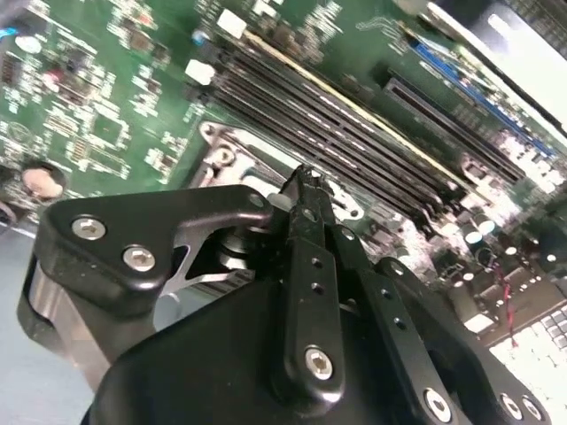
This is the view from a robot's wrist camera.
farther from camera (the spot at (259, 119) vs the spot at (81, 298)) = the spot at (259, 119)
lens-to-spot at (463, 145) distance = 170 mm
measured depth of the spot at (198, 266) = 103 mm
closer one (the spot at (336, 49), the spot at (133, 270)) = the spot at (133, 270)
